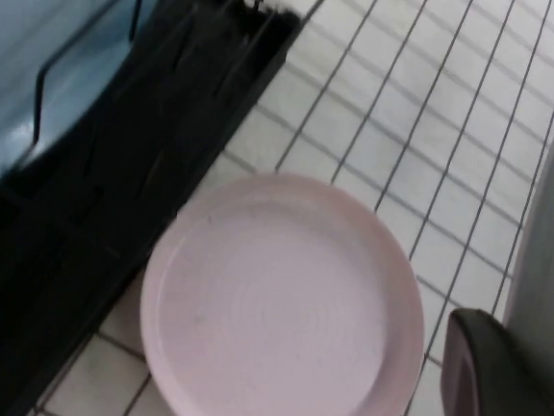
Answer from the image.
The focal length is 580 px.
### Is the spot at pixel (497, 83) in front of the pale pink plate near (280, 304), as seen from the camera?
No.

